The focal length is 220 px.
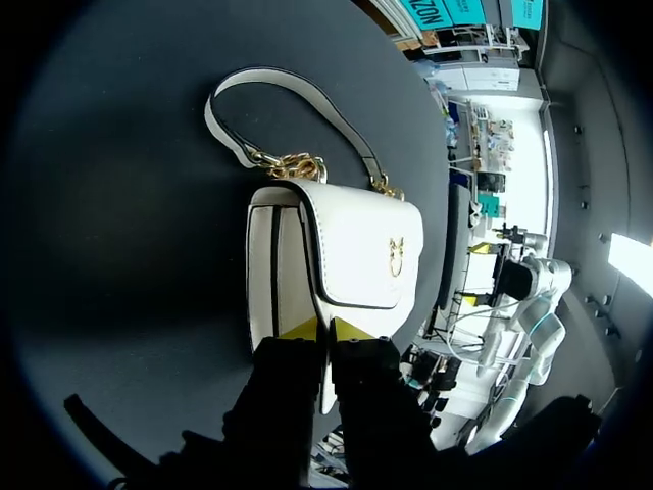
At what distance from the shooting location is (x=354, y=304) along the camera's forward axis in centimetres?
12.3

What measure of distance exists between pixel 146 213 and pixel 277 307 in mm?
96

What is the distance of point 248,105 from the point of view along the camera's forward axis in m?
0.12

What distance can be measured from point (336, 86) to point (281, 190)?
0.503ft

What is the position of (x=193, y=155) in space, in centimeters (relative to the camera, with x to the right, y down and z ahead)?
(-7.6, -5.0, 9.9)

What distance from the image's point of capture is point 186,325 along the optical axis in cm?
10.6

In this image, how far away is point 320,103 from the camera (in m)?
0.16

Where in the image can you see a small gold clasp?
(395, 255)

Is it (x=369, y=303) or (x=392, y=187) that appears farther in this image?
(x=392, y=187)

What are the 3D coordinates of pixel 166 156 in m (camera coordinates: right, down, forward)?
(-0.087, -0.047, 0.087)

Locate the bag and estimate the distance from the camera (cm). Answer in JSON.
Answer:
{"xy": [358, 245], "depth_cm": 12.2}

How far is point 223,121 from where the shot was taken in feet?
0.36

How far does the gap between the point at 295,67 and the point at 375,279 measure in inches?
7.22

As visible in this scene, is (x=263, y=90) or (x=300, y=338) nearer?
(x=300, y=338)

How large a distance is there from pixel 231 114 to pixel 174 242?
0.09 metres

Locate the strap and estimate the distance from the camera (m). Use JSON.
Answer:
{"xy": [310, 94], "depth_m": 0.149}

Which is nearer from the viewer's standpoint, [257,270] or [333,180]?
[257,270]

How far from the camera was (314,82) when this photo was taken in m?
0.16

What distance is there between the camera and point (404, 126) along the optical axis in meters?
0.31

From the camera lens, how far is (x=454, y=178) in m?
3.65

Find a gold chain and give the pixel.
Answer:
[290,163]
